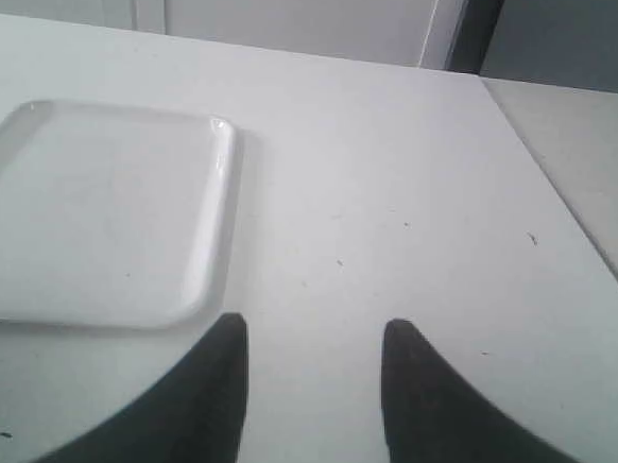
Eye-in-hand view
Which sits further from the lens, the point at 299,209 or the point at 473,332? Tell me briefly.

Looks like the point at 299,209.

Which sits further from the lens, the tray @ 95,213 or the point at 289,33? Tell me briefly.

Looks like the point at 289,33.

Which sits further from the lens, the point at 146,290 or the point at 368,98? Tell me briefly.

Looks like the point at 368,98.

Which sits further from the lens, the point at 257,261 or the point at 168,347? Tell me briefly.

Looks like the point at 257,261.

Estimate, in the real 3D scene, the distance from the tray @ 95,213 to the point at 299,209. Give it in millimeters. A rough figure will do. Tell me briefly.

Estimated: 157 mm.

